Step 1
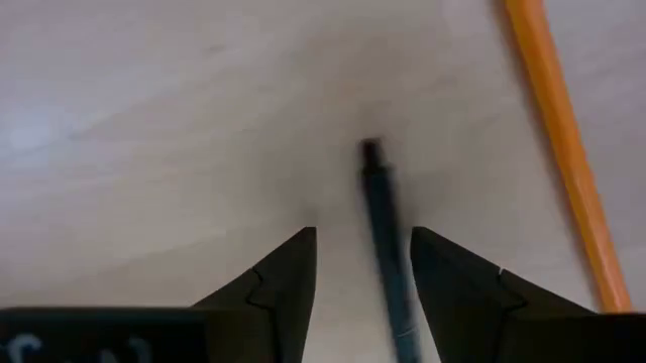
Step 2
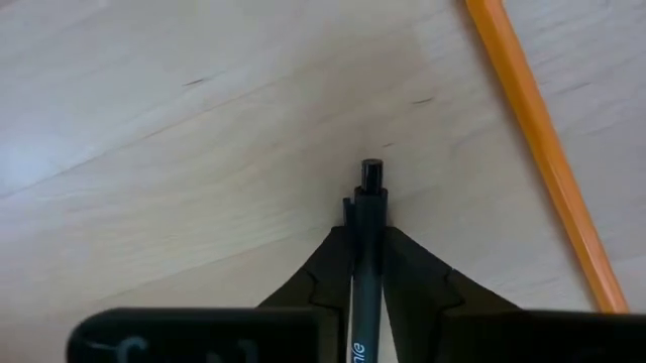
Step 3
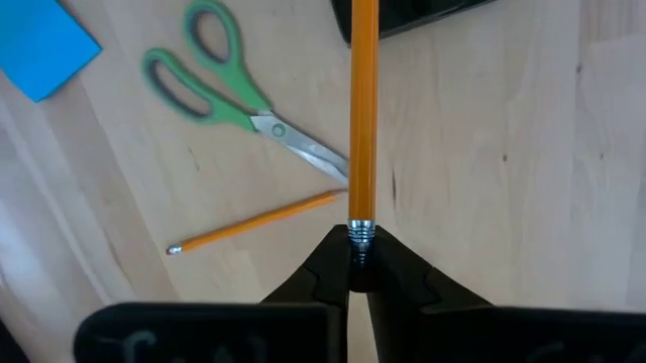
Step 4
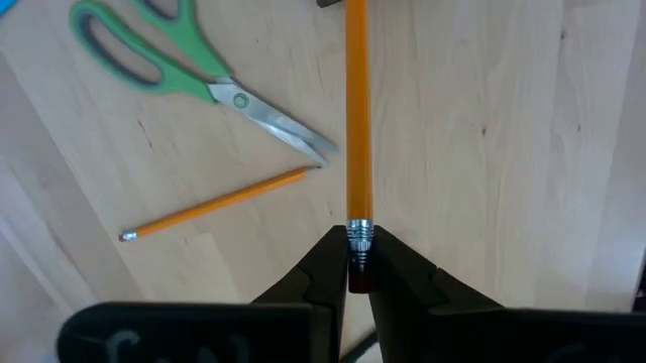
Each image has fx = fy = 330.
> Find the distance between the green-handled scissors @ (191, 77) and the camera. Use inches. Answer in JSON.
{"value_in": 8.8}
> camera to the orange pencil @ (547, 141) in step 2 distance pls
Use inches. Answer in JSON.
{"value_in": 3.4}
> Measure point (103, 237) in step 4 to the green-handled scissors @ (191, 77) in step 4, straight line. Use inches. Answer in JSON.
{"value_in": 6.9}
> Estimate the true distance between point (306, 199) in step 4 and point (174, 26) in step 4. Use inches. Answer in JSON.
{"value_in": 6.0}
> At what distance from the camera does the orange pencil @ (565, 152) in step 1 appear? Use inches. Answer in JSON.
{"value_in": 3.8}
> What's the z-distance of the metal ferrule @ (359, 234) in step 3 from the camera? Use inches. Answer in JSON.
{"value_in": 3.6}
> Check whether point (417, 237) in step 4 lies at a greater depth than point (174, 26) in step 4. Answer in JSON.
{"value": true}
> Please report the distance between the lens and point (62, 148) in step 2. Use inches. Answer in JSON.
{"value_in": 3.9}
